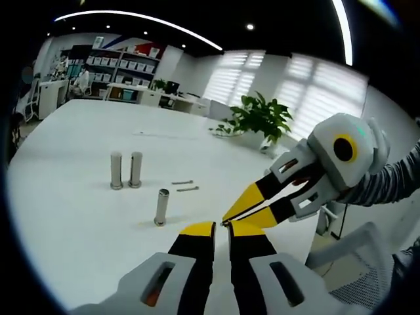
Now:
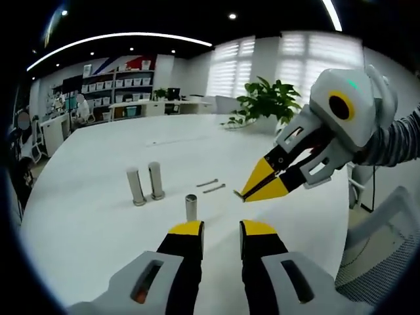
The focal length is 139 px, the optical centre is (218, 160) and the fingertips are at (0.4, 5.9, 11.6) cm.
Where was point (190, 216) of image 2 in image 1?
[160, 209]
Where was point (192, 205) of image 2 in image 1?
[164, 199]
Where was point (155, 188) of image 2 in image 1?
[134, 176]
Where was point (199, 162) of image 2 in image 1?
[179, 161]
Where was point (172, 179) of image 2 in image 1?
[151, 171]
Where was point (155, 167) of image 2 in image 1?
[137, 157]
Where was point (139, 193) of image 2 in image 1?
[118, 178]
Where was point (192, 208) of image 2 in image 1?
[163, 202]
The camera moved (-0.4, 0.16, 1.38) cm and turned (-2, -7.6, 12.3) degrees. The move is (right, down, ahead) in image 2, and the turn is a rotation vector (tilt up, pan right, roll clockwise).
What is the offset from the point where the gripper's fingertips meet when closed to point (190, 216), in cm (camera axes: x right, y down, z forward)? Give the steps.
Match in image 1: (160, 209)
Lens distortion: too large to triangulate
Depth ≈ 16.2 cm
Right of the camera ≈ -3.5 cm
Down from the camera ≈ 7.0 cm
From the fingertips = (right, down, depth) - fingertips = (-3.5, 7.0, 16.2) - (0.4, 5.9, 11.6) = (-3.9, 1.1, 4.6) cm
Between the fingers? no
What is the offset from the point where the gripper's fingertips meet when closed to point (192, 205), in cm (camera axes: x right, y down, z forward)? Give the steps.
Match in image 1: (164, 199)
Lens distortion: small
Without the rotation = (164, 199) rotated by (2, 7.6, -12.3) degrees = (193, 201)
Shift in y = 201 - 205 = -4 px, too small to triangulate
Depth ≈ 15.5 cm
Right of the camera ≈ -3.0 cm
Down from the camera ≈ 5.3 cm
From the fingertips = (right, down, depth) - fingertips = (-3.0, 5.3, 15.5) - (0.4, 5.9, 11.6) = (-3.4, -0.6, 3.9) cm
Between the fingers? no
